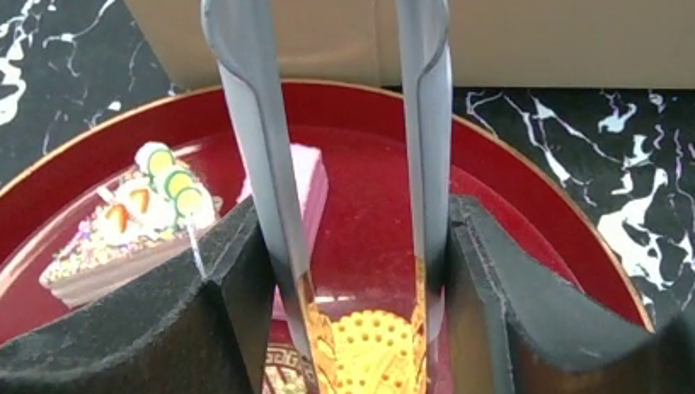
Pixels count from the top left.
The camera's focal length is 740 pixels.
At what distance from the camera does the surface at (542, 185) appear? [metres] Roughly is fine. Maybe 0.31 metres.
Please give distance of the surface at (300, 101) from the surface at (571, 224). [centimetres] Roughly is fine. Straight line: 13 centimetres.
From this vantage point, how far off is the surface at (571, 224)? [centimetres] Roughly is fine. Looks like 30 centimetres.
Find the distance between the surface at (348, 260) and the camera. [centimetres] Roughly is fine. 32 centimetres, roughly.
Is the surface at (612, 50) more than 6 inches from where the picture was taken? Yes.
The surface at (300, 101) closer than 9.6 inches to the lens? No.
